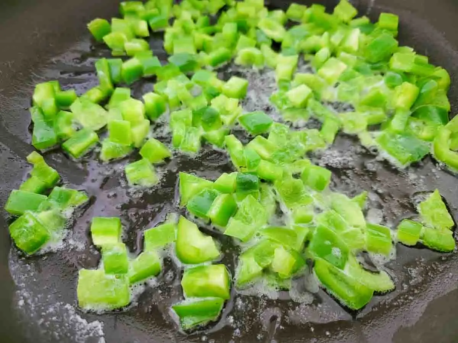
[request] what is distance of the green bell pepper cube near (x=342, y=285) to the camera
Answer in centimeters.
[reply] Approximately 18.2 cm.
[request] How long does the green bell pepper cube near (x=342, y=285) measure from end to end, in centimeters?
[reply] I'd say 1.8 cm.
